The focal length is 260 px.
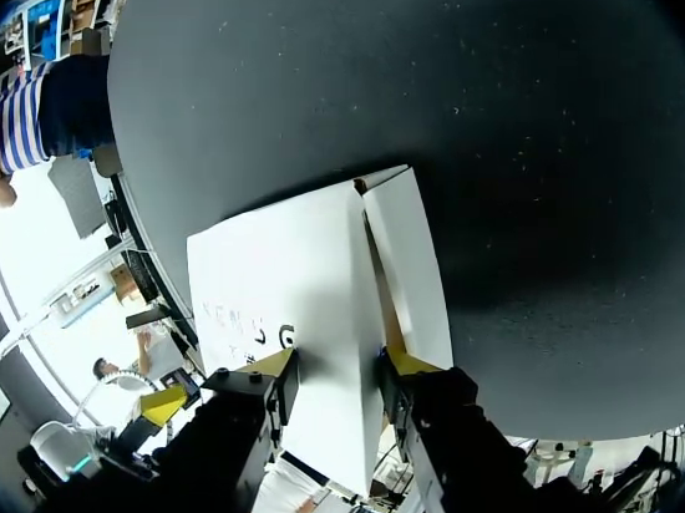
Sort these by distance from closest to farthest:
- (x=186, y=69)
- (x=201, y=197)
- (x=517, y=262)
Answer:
(x=517, y=262) < (x=186, y=69) < (x=201, y=197)

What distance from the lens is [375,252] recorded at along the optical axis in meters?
0.093

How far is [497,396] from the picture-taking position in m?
0.138

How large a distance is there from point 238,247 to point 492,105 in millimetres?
137

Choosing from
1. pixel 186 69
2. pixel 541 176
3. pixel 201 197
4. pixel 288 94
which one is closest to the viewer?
pixel 541 176

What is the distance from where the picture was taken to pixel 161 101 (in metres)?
0.209

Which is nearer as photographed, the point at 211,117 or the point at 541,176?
the point at 541,176

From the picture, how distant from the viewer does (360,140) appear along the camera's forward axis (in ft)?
0.378

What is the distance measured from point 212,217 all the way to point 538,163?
10.53 inches

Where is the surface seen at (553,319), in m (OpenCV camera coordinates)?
(0.103, 0.031, 0.095)

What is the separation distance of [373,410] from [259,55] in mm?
199

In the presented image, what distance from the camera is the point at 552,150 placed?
6.8cm

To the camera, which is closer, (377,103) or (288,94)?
(377,103)

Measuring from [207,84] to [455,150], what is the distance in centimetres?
18.8

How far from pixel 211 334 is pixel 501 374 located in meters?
0.214

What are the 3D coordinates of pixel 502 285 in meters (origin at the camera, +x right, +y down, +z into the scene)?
(0.075, 0.014, 0.107)

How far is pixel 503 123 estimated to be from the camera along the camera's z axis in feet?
0.247

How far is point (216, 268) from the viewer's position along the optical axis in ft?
0.517

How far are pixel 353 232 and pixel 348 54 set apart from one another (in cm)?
8.4

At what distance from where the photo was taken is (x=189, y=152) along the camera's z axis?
0.214 metres

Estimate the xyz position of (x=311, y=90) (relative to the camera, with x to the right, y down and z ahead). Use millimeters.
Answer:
(-16, -85, 114)

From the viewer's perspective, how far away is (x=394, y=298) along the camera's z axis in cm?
9.6

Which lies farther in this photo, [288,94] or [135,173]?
[135,173]
